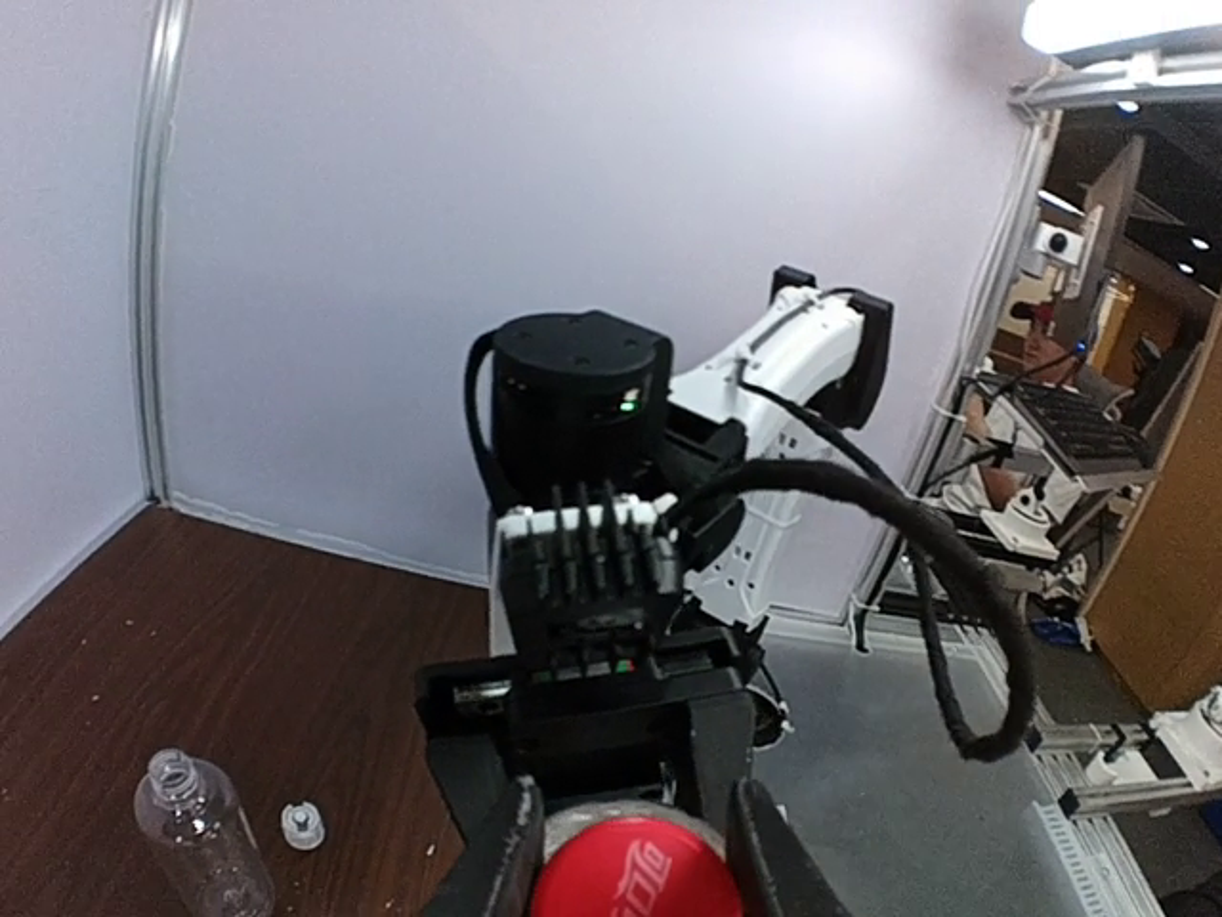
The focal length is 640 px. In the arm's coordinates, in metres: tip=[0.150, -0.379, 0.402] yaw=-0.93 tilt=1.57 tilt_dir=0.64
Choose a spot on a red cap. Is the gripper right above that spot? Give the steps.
Red cap: at (634, 868)
Going straight down, the gripper lands: below the picture
Offset right in the picture ≈ -0.001 m
Offset up in the picture ≈ -0.014 m, after correcting for the viewing angle (in raw pixels, the point is above the landing spot)
Picture right, in the arm's axes = (cos(yaw), sin(yaw)) = (cos(-0.93), sin(-0.93)) = (0.598, -0.802)
Picture up, in the arm's axes = (-sin(yaw), cos(yaw)) = (0.802, 0.598)
Move = offset right × picture right + offset up × picture up = -0.001 × (0.598, -0.802) + (-0.014) × (0.802, 0.598) = (-0.012, -0.008) m
Target = tip + move = (0.150, -0.379) + (-0.012, -0.008) = (0.138, -0.387) m
Distance to move = √((-0.012)² + (-0.008)²) = 0.014 m
Lined up (within 0.02 m)? 0.014 < 0.02, so yes
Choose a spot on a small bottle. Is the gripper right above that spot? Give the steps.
Small bottle: at (188, 810)
Going straight down, the gripper lands: below the picture
Offset right in the picture ≈ -0.203 m
Offset up in the picture ≈ 0.102 m
Picture right, in the arm's axes = (cos(yaw), sin(yaw)) = (cos(-0.93), sin(-0.93)) = (0.598, -0.802)
Picture up, in the arm's axes = (-sin(yaw), cos(yaw)) = (0.802, 0.598)
Move = offset right × picture right + offset up × picture up = -0.203 × (0.598, -0.802) + 0.102 × (0.802, 0.598) = (-0.040, 0.224) m
Target = tip + move = (0.150, -0.379) + (-0.040, 0.224) = (0.110, -0.155) m
Distance to move = √((-0.040)² + 0.224²) = 0.228 m
Lined up (within 0.02 m)? 0.228 ≥ 0.02, so no
